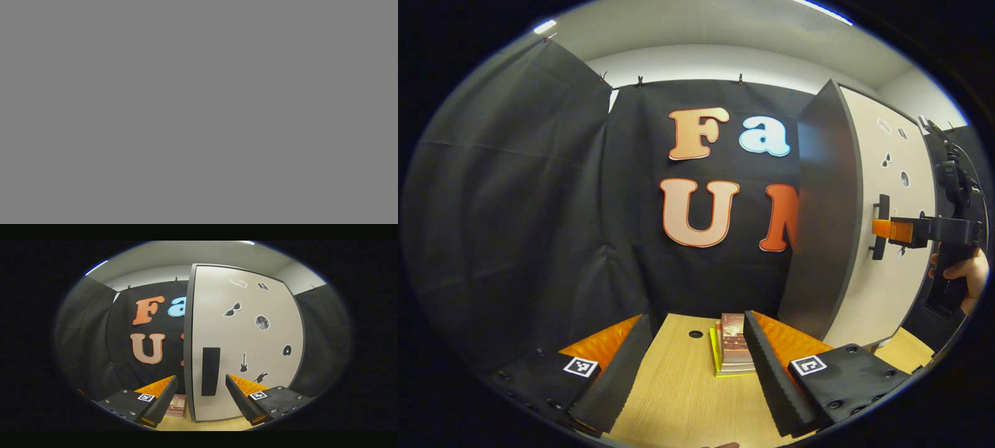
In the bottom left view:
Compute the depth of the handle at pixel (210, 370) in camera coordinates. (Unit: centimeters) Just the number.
19.6
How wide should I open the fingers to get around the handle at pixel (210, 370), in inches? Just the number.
1.4
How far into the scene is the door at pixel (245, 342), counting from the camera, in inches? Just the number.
8.2
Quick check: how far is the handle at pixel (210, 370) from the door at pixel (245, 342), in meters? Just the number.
0.114
